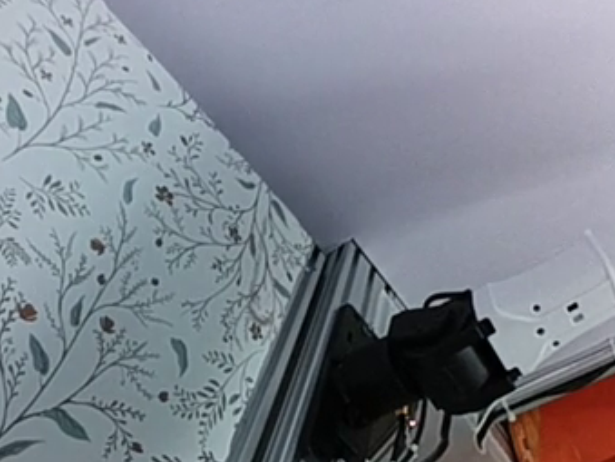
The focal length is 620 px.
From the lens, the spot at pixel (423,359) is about 44.3 cm away.
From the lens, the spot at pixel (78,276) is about 36.2 cm away.
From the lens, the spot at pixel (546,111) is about 61.1 cm away.
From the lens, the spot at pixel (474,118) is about 62.6 cm away.
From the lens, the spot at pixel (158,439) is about 34.5 cm away.
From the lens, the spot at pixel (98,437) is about 31.1 cm away.
